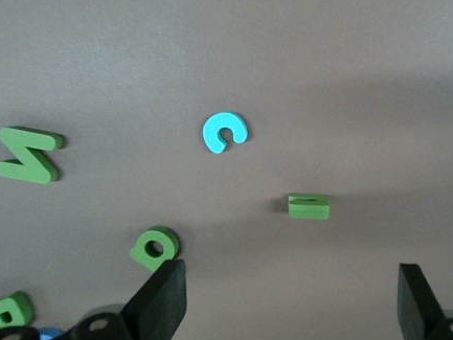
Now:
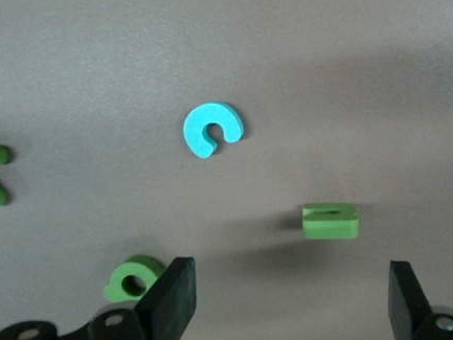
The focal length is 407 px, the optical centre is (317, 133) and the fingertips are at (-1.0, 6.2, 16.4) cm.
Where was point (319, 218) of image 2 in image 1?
[301, 203]
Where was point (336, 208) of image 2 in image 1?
[314, 197]
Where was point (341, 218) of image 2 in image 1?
[317, 204]
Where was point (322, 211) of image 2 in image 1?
[303, 199]
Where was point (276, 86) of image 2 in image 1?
[275, 102]
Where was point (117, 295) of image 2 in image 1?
[141, 256]
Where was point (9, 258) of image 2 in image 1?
[56, 222]
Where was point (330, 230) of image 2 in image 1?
[308, 212]
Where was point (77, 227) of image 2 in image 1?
[112, 201]
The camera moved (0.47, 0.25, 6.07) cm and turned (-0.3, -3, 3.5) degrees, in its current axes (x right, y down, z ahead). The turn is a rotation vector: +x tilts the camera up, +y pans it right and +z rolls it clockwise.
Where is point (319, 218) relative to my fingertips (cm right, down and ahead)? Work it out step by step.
Same point in image 1: (301, 203)
Lens distortion: small
Corrected for the turn = (301, 203) rotated by (0.3, 3, -3.5) degrees = (327, 201)
Disparity in y = 201 - 218 = -17 px
Pixels from centre = 201 - 133 = 68 px
Depth = (focal length * move down - pixels from centre * move ahead) / disparity = (407 * 0.25 - 68 * 6.07) / (-17) = (101.75 - 412.76) / (-17) = -311.01 / (-17) = 18.3 cm
Right of the camera = (x - centre x) * depth / focal length = (319 - 317) * 18.3 / 407 = 0.1 cm
Down from the camera = (y - centre y) * depth / focal length = (218 - 133) * 18.3 / 407 = 3.8 cm
From the fingertips = (right, down, depth) - fingertips = (0.1, 3.8, 18.3) - (-1.0, 6.2, 16.4) = (1.1, -2.4, 1.9) cm
If I closed now, would that point be between the fingertips? no
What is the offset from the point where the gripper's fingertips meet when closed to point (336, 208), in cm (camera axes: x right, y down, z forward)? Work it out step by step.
Same point in image 1: (314, 197)
Lens distortion: small
Corrected for the turn = (314, 197) rotated by (0.3, 3, -3.5) degrees = (339, 194)
Disparity in y = 194 - 208 = -14 px
Pixels from centre = 194 - 133 = 61 px
Depth = (focal length * move down - pixels from centre * move ahead) / disparity = (407 * 0.25 - 61 * 6.07) / (-14) = (101.75 - 370.27) / (-14) = -268.52 / (-14) = 19.2 cm
Right of the camera = (x - centre x) * depth / focal length = (336 - 317) * 19.2 / 407 = 0.9 cm
Down from the camera = (y - centre y) * depth / focal length = (208 - 133) * 19.2 / 407 = 3.5 cm
From the fingertips = (right, down, depth) - fingertips = (0.9, 3.5, 19.2) - (-1.0, 6.2, 16.4) = (1.9, -2.7, 2.8) cm
If I closed now, would that point be between the fingertips? no
